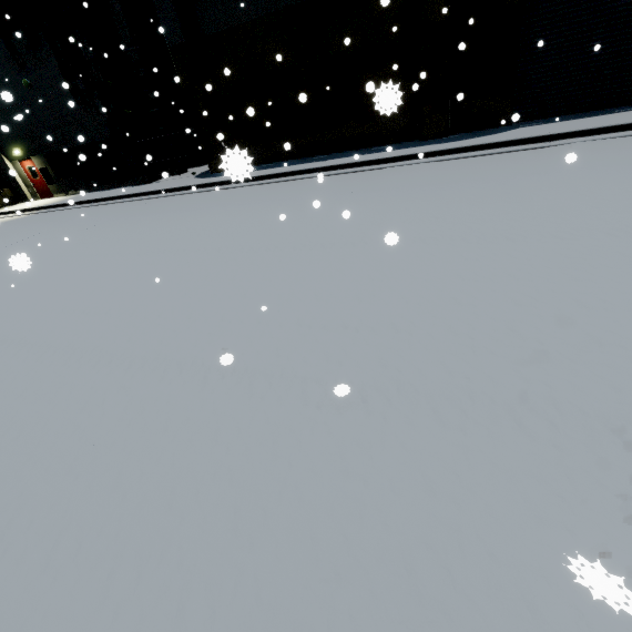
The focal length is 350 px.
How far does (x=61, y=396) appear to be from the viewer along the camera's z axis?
4.37m

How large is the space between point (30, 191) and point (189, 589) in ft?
97.3

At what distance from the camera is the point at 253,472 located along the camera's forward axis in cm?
288

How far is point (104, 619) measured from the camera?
2178 millimetres

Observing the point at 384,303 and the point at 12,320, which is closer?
the point at 384,303

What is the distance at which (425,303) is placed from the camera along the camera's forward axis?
4543mm

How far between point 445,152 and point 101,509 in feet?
40.5

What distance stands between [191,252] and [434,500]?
756 cm

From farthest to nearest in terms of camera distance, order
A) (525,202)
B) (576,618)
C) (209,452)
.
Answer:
1. (525,202)
2. (209,452)
3. (576,618)

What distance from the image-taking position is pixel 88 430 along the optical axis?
3.73m

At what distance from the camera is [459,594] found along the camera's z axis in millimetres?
1934

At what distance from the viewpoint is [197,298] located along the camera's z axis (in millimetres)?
6048

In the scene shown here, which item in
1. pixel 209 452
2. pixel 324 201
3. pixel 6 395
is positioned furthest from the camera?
pixel 324 201

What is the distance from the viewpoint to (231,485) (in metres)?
2.83

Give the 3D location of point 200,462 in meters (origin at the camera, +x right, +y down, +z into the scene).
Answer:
(-1.02, 1.29, 3.08)

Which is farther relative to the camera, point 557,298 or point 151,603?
point 557,298

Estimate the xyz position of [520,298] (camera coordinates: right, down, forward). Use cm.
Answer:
(242, -20, 420)

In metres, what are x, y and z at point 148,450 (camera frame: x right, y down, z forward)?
(-1.59, 1.28, 3.32)

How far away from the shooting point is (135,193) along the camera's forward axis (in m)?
17.2

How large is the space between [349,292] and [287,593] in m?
3.76

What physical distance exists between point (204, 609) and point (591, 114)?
15.5 meters

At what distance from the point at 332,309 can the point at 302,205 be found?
599cm

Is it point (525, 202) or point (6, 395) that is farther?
point (525, 202)
